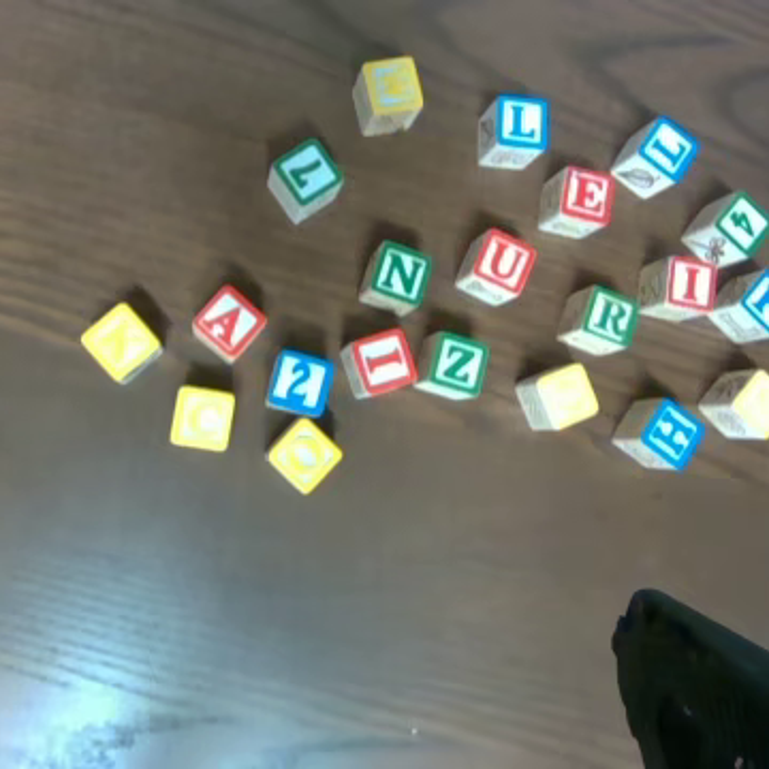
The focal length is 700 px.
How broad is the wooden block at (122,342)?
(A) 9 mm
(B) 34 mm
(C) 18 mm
B
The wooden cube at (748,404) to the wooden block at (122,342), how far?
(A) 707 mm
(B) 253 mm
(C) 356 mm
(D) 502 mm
C
